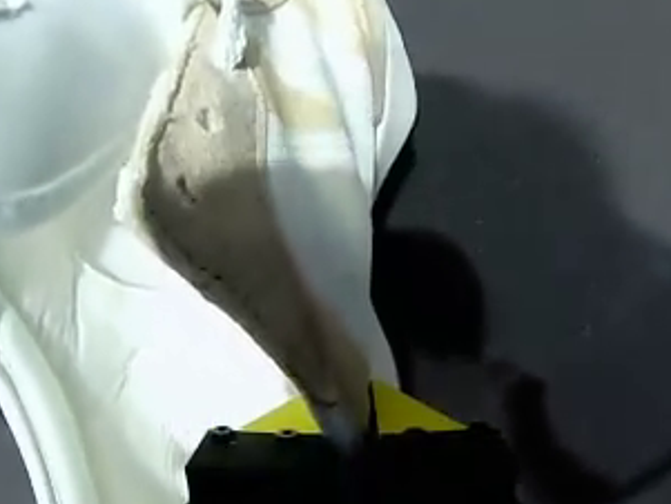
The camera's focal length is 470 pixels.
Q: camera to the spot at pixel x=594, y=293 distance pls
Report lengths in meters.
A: Approx. 0.201 m
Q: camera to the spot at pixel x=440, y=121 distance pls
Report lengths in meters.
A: Approx. 0.212 m
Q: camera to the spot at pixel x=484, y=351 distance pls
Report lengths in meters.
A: Approx. 0.209 m
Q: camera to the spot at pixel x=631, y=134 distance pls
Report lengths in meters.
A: Approx. 0.196 m
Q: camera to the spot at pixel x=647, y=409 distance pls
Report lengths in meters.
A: Approx. 0.195 m
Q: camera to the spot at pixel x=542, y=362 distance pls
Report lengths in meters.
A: Approx. 0.205 m
